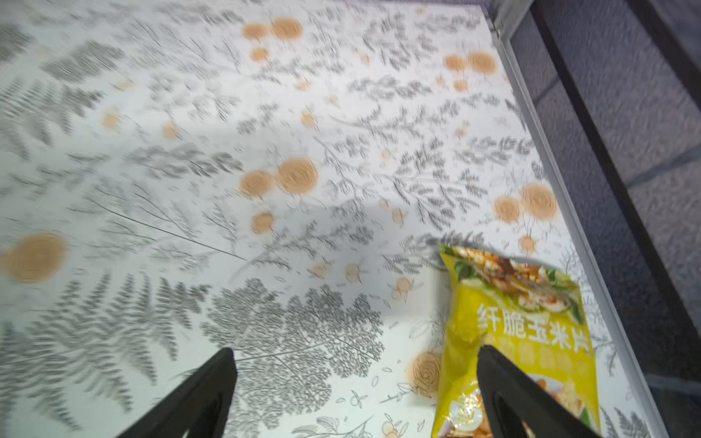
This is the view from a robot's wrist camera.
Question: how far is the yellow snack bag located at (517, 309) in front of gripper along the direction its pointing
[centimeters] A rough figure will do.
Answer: 7 cm or so.

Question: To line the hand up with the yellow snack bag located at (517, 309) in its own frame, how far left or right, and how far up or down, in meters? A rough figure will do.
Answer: It's 0.12 m right and 0.05 m down in the gripper's frame.

